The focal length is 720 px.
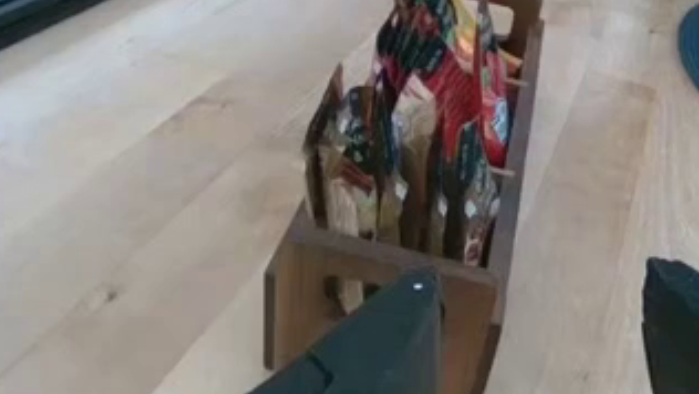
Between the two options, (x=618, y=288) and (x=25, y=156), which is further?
(x=25, y=156)

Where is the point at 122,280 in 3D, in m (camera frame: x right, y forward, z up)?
(-0.086, 0.297, -0.031)

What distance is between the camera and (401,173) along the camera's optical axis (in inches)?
9.67

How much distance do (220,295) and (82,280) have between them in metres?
0.05

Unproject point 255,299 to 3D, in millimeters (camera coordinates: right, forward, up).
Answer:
(-35, 292, -40)

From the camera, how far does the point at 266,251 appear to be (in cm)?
31.3

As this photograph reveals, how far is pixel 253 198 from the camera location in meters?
0.34

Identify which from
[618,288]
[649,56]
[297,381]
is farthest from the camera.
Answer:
[649,56]

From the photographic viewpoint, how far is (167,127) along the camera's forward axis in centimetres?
37.8

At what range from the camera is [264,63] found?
0.43 meters

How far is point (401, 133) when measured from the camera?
0.25 meters

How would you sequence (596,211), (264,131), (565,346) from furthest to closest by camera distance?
(264,131)
(596,211)
(565,346)

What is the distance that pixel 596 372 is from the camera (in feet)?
0.88

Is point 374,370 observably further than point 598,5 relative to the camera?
No

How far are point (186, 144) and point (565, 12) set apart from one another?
313 millimetres

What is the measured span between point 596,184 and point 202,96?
0.22 meters

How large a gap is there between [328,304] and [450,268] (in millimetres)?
45

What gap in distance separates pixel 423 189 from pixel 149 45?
25.4cm

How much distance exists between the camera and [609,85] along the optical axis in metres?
0.44

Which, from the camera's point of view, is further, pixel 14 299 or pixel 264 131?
pixel 264 131

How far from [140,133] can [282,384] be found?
0.32 m

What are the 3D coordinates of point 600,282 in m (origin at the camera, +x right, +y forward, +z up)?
(0.111, 0.306, -0.038)

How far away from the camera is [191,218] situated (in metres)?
0.33
